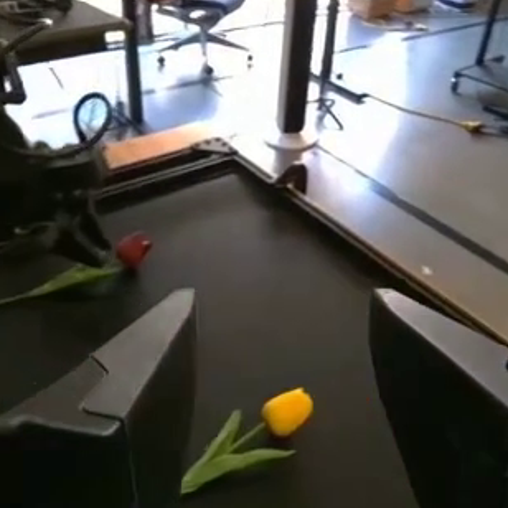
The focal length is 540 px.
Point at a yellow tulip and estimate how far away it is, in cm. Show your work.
Pixel: (287, 409)
Opposite edges: (268, 424), (310, 399)
Apparent span = √((310 − 268)² + (424 − 399)²) = 49 px
Actual span ≈ 4.6 cm
Depth = focal length × actual span ÷ apparent span = 540 × 4.6 ÷ 49 = 50.7 cm
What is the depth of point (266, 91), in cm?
343.5
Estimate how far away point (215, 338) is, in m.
0.597
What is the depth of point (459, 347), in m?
0.078
